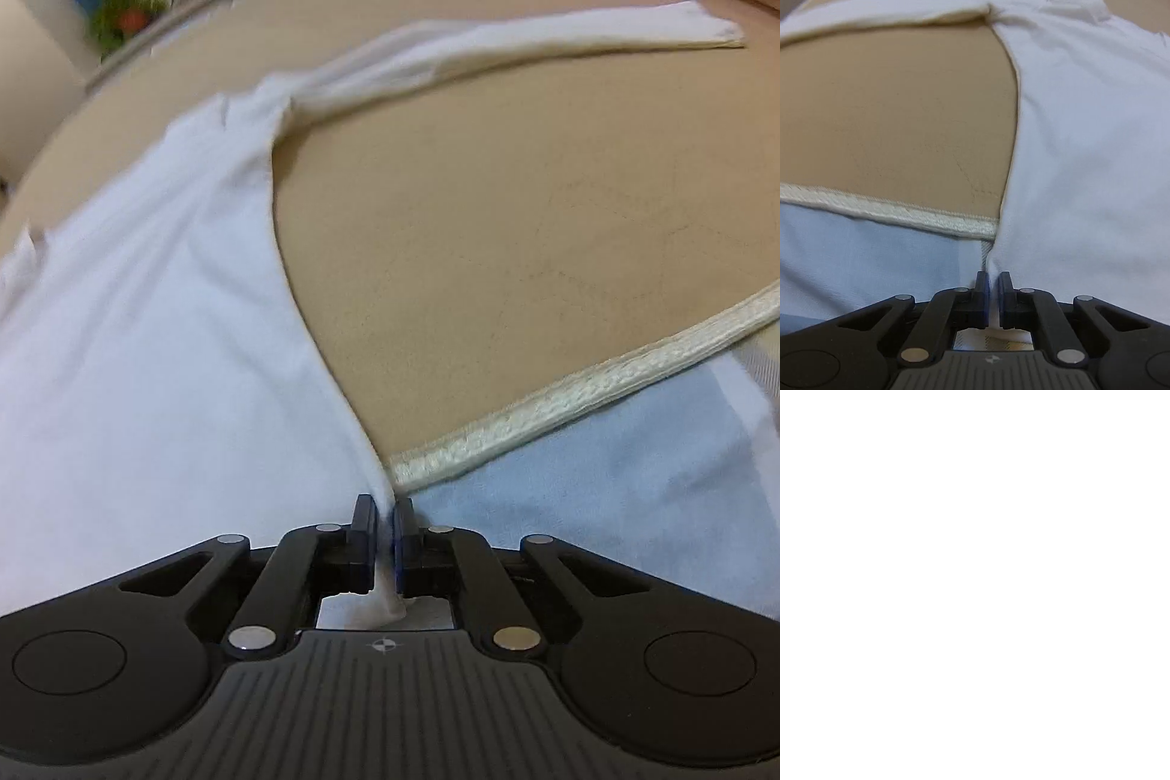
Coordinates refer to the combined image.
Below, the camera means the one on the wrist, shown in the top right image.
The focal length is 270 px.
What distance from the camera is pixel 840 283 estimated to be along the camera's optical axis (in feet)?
0.501

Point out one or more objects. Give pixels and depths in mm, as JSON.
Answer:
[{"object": "white long-sleeved shirt", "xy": [1127, 146], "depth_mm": 218}, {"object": "tan mat", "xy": [888, 117], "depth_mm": 209}]

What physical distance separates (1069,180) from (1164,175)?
0.375ft

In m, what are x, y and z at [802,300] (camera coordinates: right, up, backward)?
(-0.125, -0.070, -0.147)

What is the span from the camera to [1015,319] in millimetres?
95

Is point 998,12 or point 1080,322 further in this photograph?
point 998,12

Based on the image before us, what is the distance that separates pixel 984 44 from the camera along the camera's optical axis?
0.879 feet

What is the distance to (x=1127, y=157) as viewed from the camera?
0.700ft

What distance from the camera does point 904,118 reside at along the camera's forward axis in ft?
0.690

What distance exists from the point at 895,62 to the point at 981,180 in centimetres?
16.3

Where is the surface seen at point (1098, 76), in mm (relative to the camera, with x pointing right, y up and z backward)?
(136, 138, -257)

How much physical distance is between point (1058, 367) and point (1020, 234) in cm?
12.3

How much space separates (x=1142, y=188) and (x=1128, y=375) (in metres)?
0.200

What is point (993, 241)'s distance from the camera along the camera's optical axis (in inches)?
6.79

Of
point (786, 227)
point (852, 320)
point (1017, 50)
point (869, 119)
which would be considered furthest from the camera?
point (1017, 50)

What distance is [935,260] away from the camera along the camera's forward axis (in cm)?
16.5

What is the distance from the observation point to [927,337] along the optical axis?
0.068m

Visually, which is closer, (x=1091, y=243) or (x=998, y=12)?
(x=1091, y=243)
